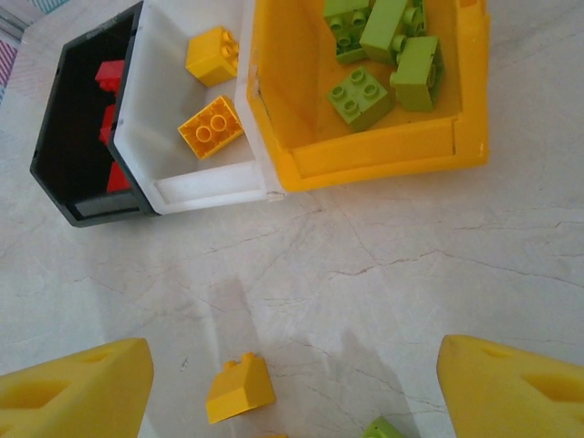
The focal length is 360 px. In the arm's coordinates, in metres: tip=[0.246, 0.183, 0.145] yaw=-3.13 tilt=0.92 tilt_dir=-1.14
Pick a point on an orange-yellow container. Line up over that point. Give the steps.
Orange-yellow container: at (315, 151)
Going straight down, the gripper lands at: (404, 352)
Error right in the picture: about -0.028 m
Error up in the picture: about 0.114 m
Picture right, in the arm's axes = (cos(yaw), sin(yaw)) = (cos(-3.13), sin(-3.13)) = (-1.000, -0.012)
Picture up, in the arm's axes = (-sin(yaw), cos(yaw)) = (0.012, -1.000)
Move = error right * picture right + error up * picture up = -0.028 * (-1.000, -0.012) + 0.114 * (0.012, -1.000) = (0.029, -0.114) m
Target = tip + move = (0.246, 0.183) + (0.029, -0.114) = (0.275, 0.069) m
Length of the move = sqrt(0.029^2 + (-0.114)^2) = 0.118 m
Lined up before the move (within 0.02 m)? 0.118 >= 0.02, so no
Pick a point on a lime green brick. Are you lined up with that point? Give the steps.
Lime green brick: at (361, 100)
Going straight down, the gripper lands at: (404, 352)
Error right in the picture: about -0.003 m
Error up in the picture: about 0.157 m
Picture right, in the arm's axes = (cos(yaw), sin(yaw)) = (cos(-3.13), sin(-3.13)) = (-1.000, -0.012)
Picture up, in the arm's axes = (-sin(yaw), cos(yaw)) = (0.012, -1.000)
Move = error right * picture right + error up * picture up = -0.003 * (-1.000, -0.012) + 0.157 * (0.012, -1.000) = (0.005, -0.157) m
Target = tip + move = (0.246, 0.183) + (0.005, -0.157) = (0.251, 0.026) m
Length of the move = sqrt(0.005^2 + (-0.157)^2) = 0.157 m
Lined up (within 0.02 m)? 0.157 >= 0.02, so no
